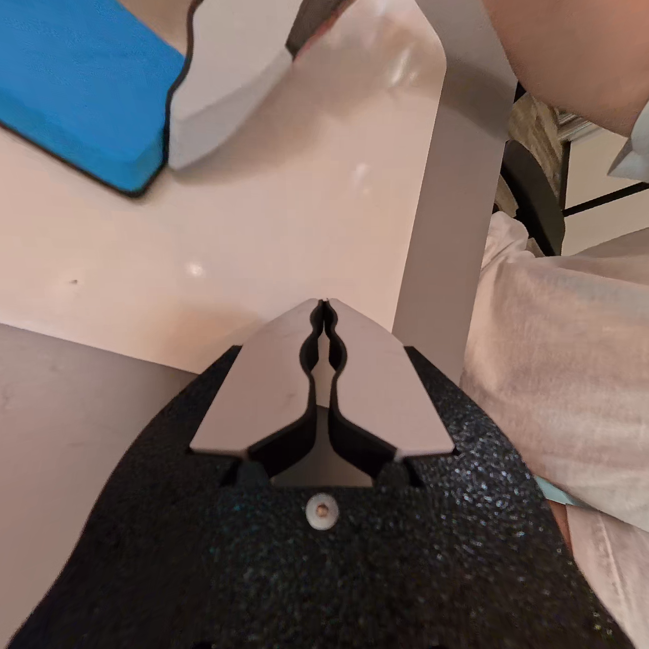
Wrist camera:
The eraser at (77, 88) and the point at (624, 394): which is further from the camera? the point at (624, 394)
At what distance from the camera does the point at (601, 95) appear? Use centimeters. approximately 21 centimeters
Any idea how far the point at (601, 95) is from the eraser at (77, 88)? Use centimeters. approximately 34 centimeters
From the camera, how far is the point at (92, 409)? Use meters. approximately 0.09 meters
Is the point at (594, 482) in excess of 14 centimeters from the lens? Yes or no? yes
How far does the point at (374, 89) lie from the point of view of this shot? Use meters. approximately 0.19 meters
